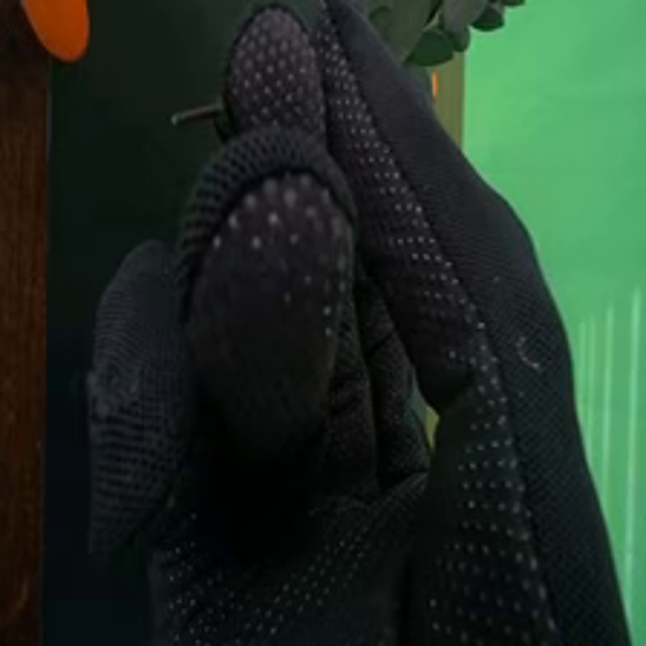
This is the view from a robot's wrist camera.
Pixel [62, 240] has a depth from the camera of 3 inches.
The distance between the camera and pixel [38, 330] comes out to 3 inches.
The 3D distance between pixel [431, 186] and pixel [44, 382] comes to 4 inches.
Measured point to point, pixel [59, 188] and pixel [21, 373] are 1 inch apart.
The distance from the camera to pixel [59, 188] is 3 inches.
From the look of it, pixel [44, 382] is 3 inches from the camera.
Relative to the camera, pixel [21, 373] sits at a depth of 3 inches.
